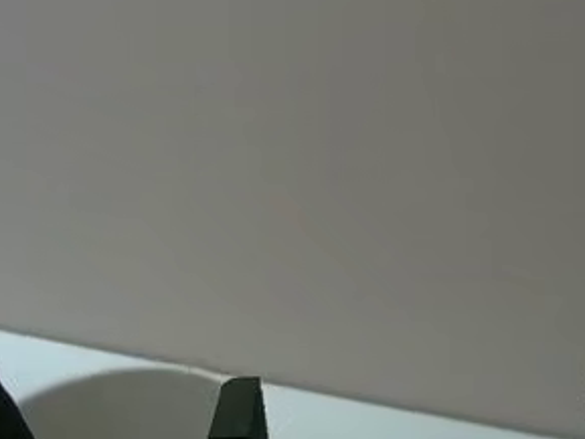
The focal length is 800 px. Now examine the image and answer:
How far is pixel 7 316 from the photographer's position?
538 millimetres

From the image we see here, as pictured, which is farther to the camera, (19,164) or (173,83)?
(19,164)

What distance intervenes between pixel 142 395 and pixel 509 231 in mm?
187

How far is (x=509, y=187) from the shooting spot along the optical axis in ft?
1.202

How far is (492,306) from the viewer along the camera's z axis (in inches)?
15.58

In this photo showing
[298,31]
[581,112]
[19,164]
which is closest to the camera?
[581,112]

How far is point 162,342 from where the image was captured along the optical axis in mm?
496

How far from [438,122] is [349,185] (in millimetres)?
59

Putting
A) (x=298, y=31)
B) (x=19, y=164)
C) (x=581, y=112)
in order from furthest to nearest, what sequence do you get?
(x=19, y=164) → (x=298, y=31) → (x=581, y=112)

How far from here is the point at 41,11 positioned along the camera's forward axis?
1.428ft

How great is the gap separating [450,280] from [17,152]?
0.850 feet

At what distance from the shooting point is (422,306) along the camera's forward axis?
413 millimetres

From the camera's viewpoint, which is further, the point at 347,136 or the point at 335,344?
the point at 335,344

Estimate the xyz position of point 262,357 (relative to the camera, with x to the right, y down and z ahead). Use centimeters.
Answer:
(-1.6, 7.8, 47.0)

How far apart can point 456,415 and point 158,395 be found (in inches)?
8.12

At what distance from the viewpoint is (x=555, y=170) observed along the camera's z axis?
353 millimetres

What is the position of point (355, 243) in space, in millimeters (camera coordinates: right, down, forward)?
(33, 12, 415)

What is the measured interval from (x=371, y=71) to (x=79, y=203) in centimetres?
19.9

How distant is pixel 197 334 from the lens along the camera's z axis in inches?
19.04

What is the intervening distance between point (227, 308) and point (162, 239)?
5.3 centimetres

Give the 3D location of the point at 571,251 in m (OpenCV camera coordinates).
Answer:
(0.132, 0.016, 0.366)

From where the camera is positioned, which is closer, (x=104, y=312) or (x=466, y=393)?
(x=466, y=393)

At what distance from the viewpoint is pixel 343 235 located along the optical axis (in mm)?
415
